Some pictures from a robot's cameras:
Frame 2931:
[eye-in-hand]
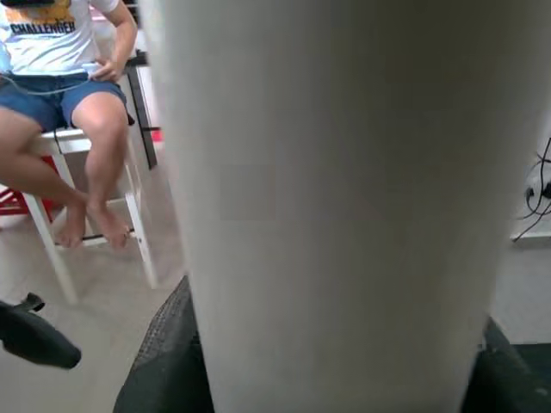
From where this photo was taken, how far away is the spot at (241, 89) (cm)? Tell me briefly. Maybe 4.5 centimeters.
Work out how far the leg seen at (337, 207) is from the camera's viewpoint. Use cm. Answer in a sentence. The camera is 4.8 centimeters from the leg seen at (337, 207).
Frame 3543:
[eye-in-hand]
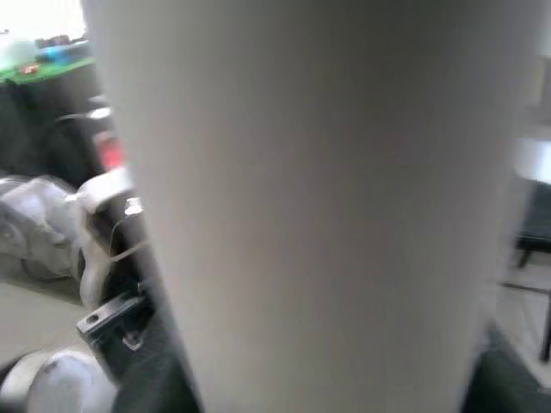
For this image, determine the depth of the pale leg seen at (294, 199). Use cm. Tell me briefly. Looks like 4.9 centimeters.
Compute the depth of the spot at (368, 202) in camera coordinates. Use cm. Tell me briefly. About 4.8 centimeters from the camera.
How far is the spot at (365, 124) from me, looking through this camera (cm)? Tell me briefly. About 4.5 centimeters.
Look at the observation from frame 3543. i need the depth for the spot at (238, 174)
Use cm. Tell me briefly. Estimated at 4.8 centimeters.
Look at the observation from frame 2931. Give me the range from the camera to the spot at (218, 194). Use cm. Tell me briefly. About 5.2 centimeters from the camera.
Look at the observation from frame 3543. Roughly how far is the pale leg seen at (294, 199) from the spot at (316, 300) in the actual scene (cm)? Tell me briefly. 1.7 centimeters
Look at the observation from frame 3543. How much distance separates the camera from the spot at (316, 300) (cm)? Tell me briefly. Roughly 5.5 centimeters from the viewpoint.
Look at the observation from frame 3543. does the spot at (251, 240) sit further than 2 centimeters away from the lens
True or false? True
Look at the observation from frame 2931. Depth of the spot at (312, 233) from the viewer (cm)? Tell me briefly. Approximately 5.0 centimeters.
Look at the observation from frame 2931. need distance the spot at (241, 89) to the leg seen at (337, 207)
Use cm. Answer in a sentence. It's about 2.0 centimeters.
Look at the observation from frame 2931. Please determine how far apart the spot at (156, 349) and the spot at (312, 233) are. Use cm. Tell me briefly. Roughly 3.6 centimeters.
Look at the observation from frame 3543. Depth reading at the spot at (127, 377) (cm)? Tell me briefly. About 5.9 centimeters.
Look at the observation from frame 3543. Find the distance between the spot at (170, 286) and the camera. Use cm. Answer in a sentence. The camera is 6.2 centimeters from the spot at (170, 286).
